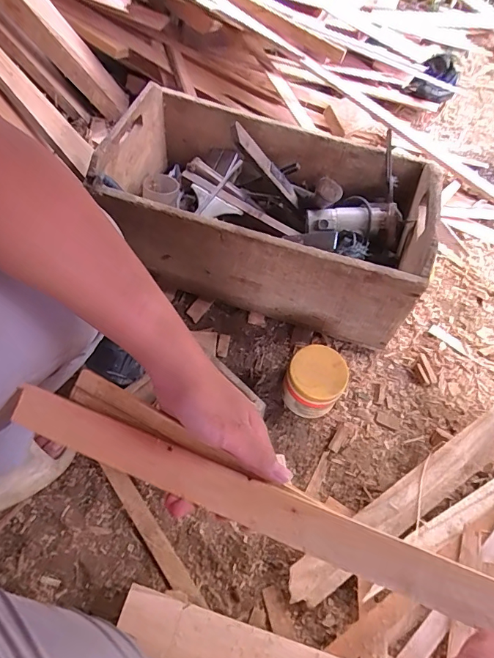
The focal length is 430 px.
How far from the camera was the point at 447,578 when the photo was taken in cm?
33.9

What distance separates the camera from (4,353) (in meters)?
0.40

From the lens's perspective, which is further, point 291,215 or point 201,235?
point 291,215

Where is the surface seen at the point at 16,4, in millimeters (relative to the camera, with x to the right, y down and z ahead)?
(-555, -782, 1038)

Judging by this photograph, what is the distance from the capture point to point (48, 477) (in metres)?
0.69

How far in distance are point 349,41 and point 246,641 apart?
1.30m

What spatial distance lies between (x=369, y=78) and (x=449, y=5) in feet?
1.39

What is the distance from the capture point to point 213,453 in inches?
15.26

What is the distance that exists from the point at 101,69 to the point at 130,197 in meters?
0.75

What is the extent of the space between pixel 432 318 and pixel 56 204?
0.77 meters

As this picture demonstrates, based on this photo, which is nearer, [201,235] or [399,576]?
[399,576]

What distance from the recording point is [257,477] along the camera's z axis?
14.82 inches

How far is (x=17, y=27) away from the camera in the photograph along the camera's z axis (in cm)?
108.2

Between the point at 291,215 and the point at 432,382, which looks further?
the point at 291,215

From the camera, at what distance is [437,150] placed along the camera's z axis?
3.811ft

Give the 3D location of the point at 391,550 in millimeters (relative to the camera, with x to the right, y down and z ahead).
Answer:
(116, 177, 344)

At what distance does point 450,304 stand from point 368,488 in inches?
17.59

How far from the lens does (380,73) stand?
124.7 centimetres

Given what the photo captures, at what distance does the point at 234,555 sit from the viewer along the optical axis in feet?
2.13

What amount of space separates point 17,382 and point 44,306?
0.268 ft

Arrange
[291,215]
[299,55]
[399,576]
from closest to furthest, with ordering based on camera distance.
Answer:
[399,576]
[291,215]
[299,55]

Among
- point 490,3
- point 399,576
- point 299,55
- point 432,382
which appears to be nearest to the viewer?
point 399,576

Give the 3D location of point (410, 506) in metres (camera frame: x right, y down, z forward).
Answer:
(0.253, 0.274, 0.666)
